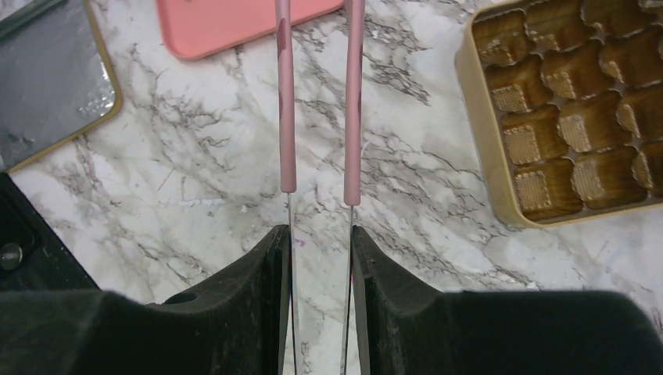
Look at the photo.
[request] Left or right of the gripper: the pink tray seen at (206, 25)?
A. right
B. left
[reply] B.
